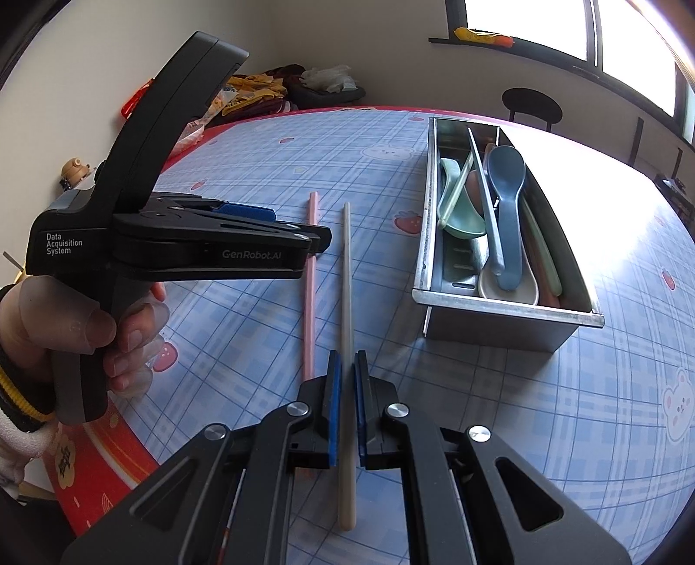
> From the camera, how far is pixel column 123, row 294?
Approx. 80 mm.
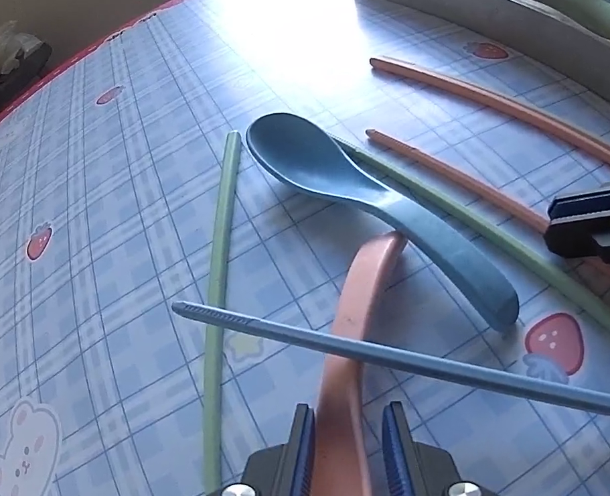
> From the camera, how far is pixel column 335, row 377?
Approx. 125 mm.
